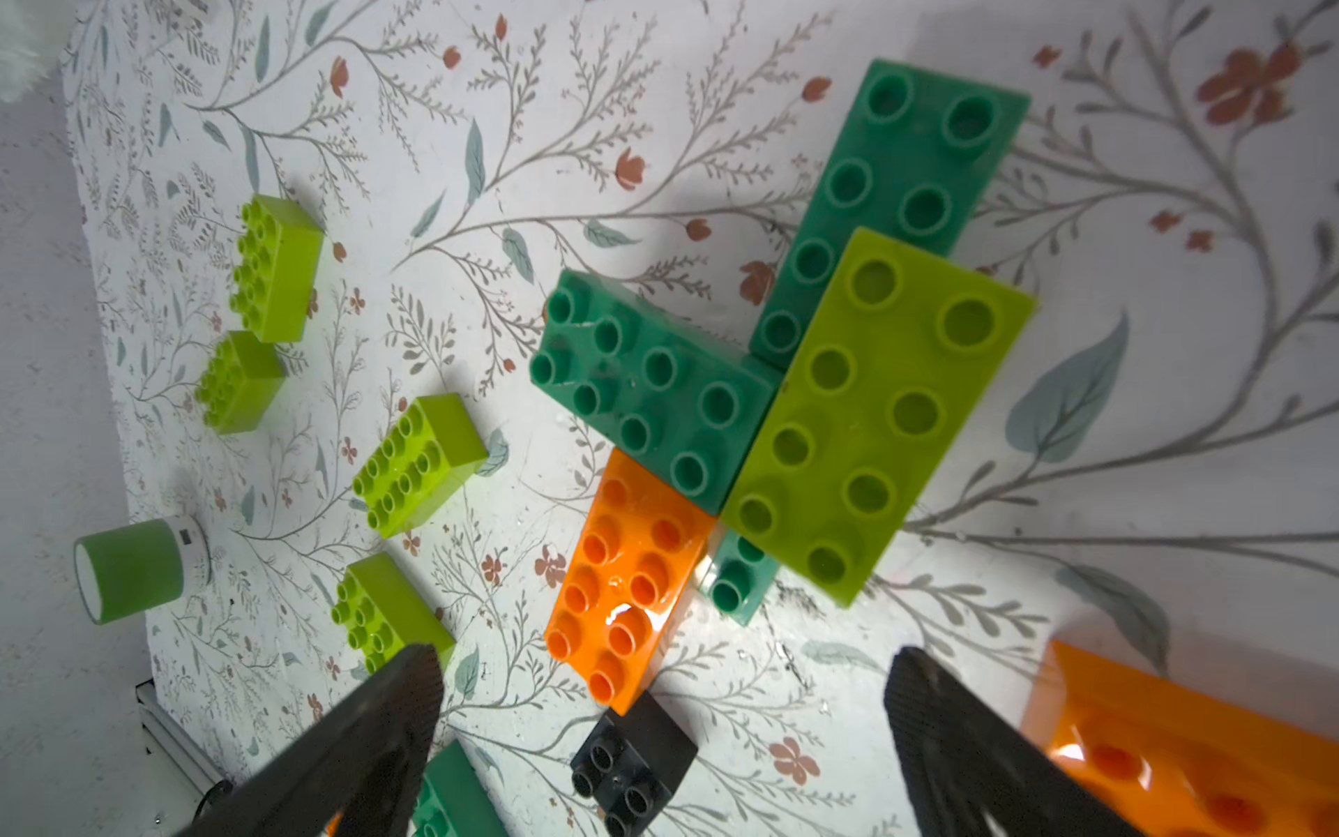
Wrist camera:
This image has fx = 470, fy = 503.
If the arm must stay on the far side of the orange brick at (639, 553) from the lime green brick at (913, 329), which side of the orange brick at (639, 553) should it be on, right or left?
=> left
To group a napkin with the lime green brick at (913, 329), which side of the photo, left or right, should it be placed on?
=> right
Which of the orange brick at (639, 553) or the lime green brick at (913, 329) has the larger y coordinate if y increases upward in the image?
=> the lime green brick
